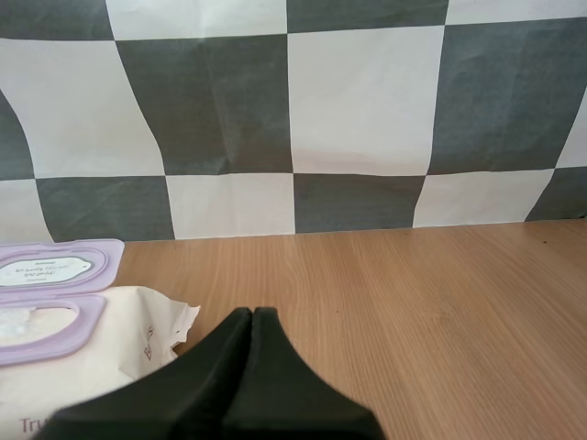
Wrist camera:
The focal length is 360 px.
Operator: Which sits closer to the camera, pixel column 336, row 376 or pixel column 244, row 148, in this frame?
Robot: pixel column 336, row 376
Operator: i need the depth for pixel column 480, row 85
In cm, please. Just the number.
Robot: 37.3
Operator: Okay, pixel column 485, row 123 versus pixel column 415, row 227: which one's closer to the camera?
Robot: pixel column 485, row 123
